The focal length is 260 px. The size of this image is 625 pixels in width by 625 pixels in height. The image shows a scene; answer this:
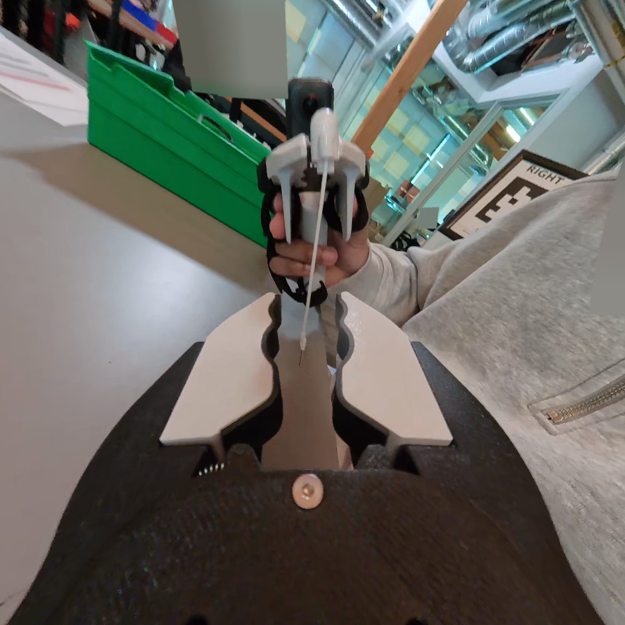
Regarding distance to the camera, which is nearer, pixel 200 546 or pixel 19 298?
pixel 200 546

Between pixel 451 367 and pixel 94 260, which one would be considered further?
pixel 451 367

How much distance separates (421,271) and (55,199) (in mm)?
416

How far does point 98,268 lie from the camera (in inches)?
8.20

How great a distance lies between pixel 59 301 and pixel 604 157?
355.3 centimetres

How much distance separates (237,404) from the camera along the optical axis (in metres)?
0.071

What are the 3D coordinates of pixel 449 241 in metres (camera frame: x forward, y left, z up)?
(2.696, -1.404, 0.731)

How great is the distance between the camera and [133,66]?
361 mm

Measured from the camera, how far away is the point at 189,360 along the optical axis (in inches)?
3.36

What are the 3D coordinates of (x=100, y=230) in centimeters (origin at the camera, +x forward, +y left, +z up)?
(23.9, 19.4, 7.5)

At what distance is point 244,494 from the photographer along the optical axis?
0.050m

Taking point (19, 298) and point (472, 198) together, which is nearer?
point (19, 298)

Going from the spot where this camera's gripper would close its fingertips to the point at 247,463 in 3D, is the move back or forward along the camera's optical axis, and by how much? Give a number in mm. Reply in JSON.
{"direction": "back", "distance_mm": 87}

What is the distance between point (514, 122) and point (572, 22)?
141.2 cm

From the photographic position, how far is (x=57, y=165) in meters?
0.271

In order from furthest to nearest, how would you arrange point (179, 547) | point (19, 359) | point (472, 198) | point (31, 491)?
point (472, 198) > point (19, 359) > point (31, 491) > point (179, 547)

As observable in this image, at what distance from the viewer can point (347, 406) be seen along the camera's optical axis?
0.232 ft

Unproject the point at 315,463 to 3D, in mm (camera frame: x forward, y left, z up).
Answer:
(193, -2, -111)

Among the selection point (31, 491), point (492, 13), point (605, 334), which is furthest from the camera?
point (492, 13)

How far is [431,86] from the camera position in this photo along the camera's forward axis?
450.2 centimetres

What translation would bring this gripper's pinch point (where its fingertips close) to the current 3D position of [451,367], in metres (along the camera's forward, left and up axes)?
(0.107, -0.135, -0.062)

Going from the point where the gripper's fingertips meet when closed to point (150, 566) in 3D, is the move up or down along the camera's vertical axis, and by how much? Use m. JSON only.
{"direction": "down", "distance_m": 0.049}

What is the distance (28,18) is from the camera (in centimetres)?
200.4

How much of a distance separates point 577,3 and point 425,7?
6.260 ft

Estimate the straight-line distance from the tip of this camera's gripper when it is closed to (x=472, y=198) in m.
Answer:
0.874

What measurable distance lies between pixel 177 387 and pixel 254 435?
0.027 metres

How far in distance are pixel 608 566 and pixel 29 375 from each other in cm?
30.8
